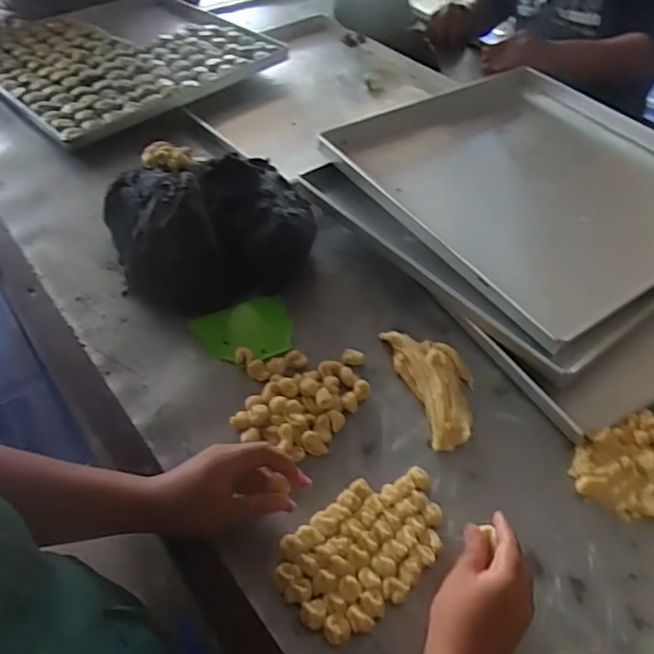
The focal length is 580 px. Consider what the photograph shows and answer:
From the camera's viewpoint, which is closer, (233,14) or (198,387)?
(198,387)

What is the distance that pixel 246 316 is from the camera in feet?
2.464

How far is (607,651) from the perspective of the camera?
20.17 inches

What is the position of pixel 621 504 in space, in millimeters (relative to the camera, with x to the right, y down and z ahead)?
(306, 184, 601)

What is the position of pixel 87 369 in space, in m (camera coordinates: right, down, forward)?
(-0.291, 0.051, 0.704)

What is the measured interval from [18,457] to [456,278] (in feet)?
1.763

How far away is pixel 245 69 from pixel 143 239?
1.759 feet

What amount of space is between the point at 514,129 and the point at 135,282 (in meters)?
0.663

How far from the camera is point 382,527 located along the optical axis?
566 millimetres

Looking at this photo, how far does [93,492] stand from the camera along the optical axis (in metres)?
0.514

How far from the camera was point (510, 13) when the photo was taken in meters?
1.396

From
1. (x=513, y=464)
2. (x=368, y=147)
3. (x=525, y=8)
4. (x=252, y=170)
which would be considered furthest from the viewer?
(x=525, y=8)

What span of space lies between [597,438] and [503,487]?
115 millimetres

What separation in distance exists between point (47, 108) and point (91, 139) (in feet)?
0.444

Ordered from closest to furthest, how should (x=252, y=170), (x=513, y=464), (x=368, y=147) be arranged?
(x=513, y=464)
(x=252, y=170)
(x=368, y=147)

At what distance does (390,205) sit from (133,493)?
20.47 inches

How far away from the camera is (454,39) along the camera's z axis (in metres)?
1.403

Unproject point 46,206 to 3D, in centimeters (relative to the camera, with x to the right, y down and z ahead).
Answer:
(-42.3, -18.1, 87.3)

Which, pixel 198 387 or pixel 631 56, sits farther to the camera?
pixel 631 56

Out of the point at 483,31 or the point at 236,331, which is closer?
the point at 236,331

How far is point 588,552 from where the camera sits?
571 millimetres

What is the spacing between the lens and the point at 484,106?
3.286 ft

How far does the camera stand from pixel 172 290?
0.762 m
